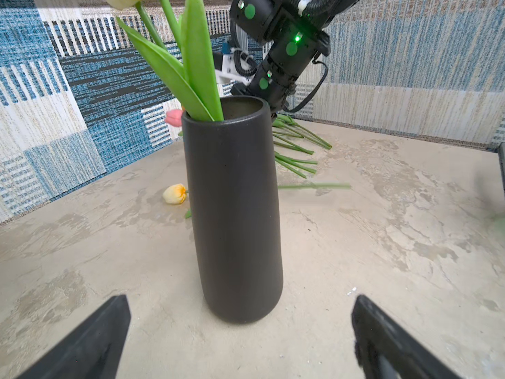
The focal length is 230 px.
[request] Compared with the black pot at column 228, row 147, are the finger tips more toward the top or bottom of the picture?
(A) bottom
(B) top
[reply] A
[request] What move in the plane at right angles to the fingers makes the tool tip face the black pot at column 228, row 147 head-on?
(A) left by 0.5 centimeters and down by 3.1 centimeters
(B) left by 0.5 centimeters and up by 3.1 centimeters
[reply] B
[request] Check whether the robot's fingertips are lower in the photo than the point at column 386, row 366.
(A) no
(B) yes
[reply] A
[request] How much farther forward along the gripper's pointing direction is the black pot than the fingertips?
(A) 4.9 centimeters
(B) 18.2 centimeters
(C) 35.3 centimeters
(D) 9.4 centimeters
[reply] D
